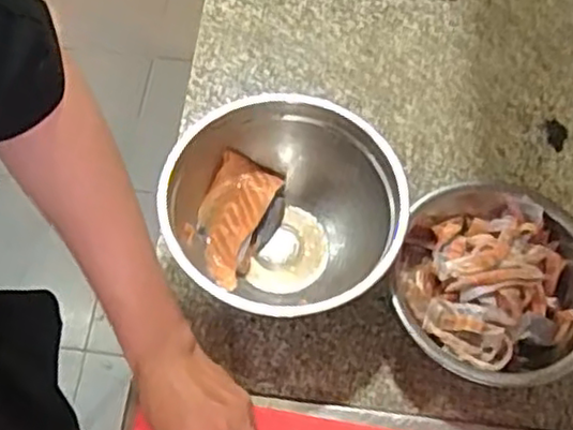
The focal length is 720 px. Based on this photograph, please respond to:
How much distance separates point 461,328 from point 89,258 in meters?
0.32

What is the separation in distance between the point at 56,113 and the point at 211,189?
0.23 m

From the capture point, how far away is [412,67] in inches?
33.19

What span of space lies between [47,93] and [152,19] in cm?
169.9

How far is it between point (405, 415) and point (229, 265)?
21.2 centimetres

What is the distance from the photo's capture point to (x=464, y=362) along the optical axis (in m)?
0.63

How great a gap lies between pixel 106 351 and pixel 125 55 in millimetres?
860

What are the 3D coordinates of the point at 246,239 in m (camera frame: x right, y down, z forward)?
(-0.039, 0.024, 0.708)

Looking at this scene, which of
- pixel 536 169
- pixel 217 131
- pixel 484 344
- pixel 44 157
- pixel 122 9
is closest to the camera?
pixel 44 157

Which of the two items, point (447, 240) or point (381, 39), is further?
point (381, 39)

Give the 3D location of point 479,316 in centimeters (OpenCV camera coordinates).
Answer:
(16.5, 8.8, 63.3)

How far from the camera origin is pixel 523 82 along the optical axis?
0.82 meters

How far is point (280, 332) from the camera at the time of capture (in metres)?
0.68

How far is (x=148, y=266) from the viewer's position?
0.55 metres

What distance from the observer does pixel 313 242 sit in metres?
0.71

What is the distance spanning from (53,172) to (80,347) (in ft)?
3.92

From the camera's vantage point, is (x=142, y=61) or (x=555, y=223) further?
(x=142, y=61)

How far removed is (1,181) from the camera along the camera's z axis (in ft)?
6.01

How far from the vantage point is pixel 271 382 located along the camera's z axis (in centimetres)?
65.9

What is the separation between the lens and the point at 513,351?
64.4 centimetres

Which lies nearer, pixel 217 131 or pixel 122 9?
pixel 217 131

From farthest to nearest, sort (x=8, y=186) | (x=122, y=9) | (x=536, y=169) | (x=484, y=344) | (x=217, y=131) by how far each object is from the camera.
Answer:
(x=122, y=9)
(x=8, y=186)
(x=536, y=169)
(x=217, y=131)
(x=484, y=344)

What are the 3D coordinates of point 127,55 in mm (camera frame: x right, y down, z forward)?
(-449, -452, 2022)
